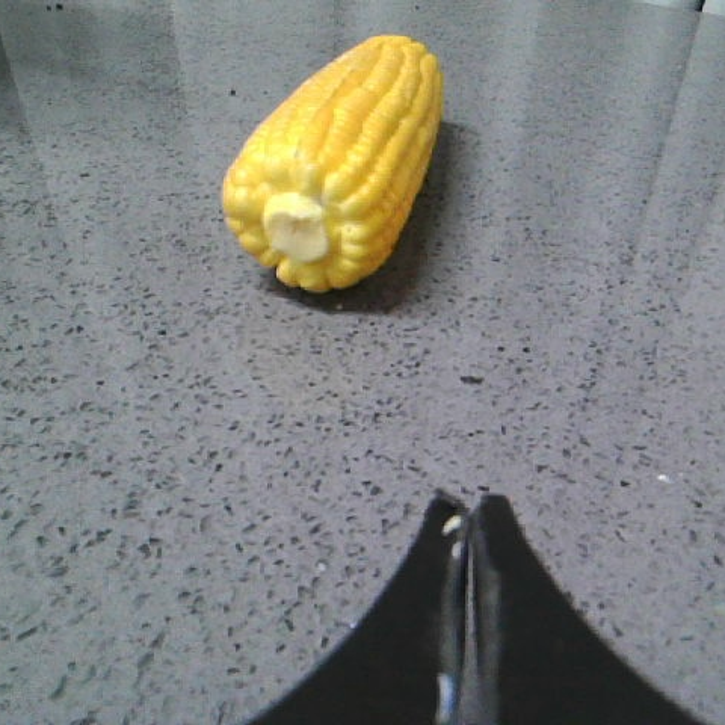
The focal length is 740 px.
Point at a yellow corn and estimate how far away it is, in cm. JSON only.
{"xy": [322, 185], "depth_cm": 19.8}
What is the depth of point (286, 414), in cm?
18.6
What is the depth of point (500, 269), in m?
0.252
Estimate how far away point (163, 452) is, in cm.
17.2
